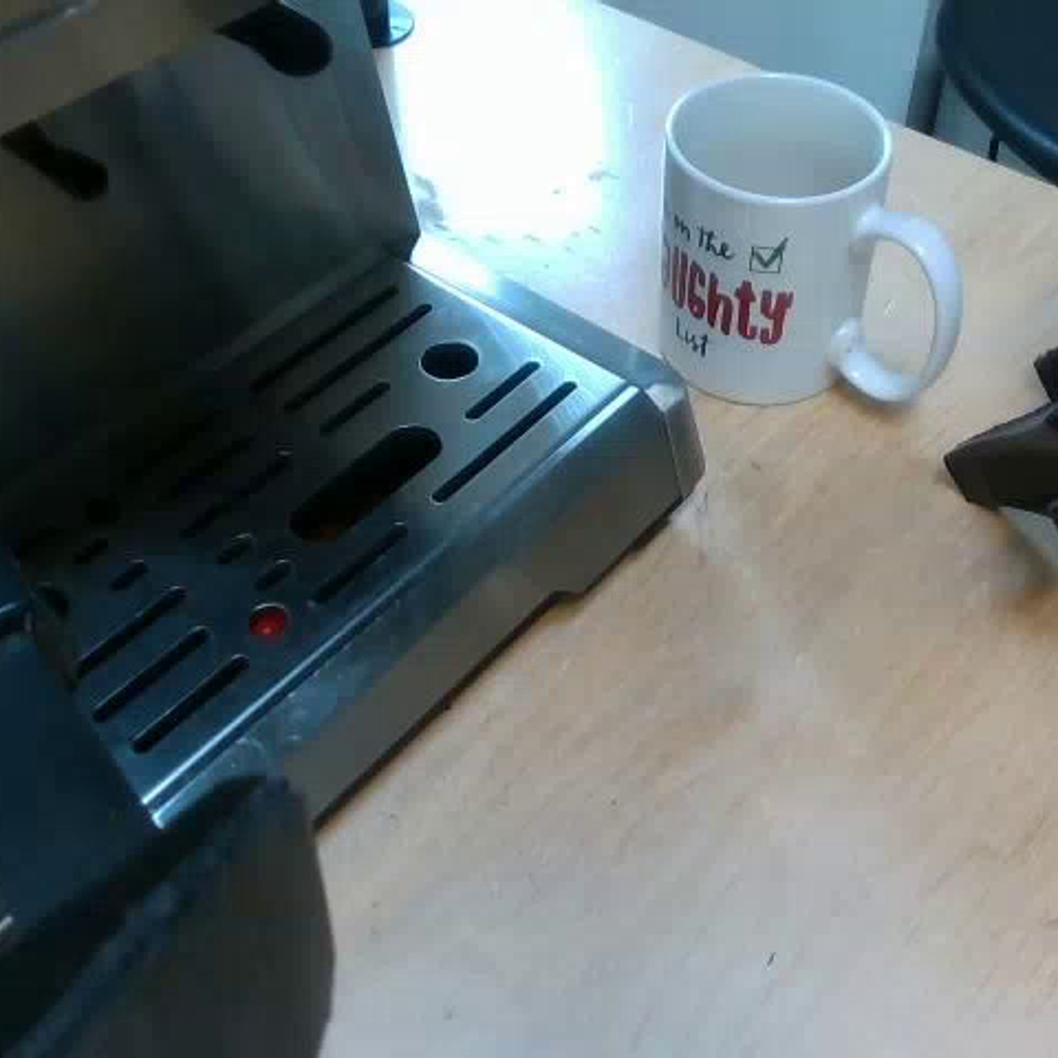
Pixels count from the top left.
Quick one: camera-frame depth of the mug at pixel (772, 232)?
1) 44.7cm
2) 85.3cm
1)
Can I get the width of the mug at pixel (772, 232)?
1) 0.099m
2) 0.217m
1)
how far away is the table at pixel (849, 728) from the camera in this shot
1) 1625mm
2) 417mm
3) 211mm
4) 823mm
2)
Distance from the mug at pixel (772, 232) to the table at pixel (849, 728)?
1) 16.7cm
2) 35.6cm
1)
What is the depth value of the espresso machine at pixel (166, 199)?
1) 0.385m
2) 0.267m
1)
